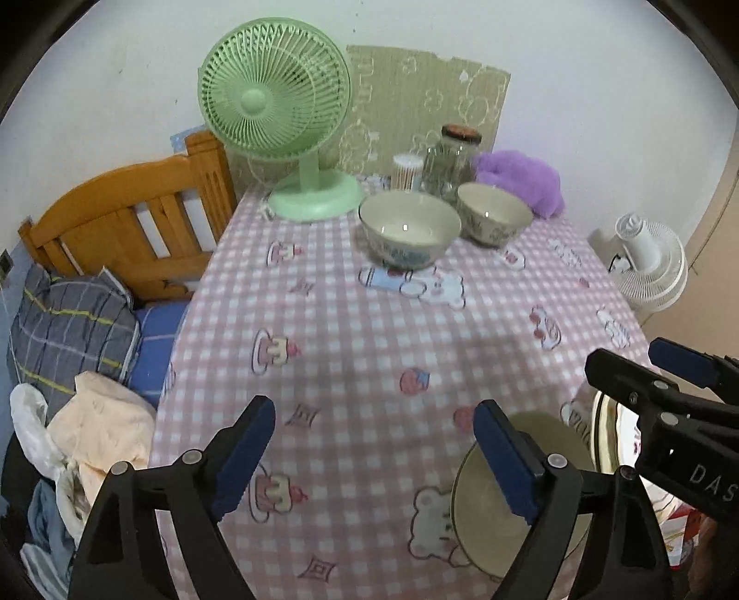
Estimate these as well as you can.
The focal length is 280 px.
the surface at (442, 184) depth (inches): 18
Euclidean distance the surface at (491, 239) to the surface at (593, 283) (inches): 9
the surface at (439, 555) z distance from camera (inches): 7
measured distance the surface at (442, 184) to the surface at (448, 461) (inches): 18
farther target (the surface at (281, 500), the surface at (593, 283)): surface at (593, 283)
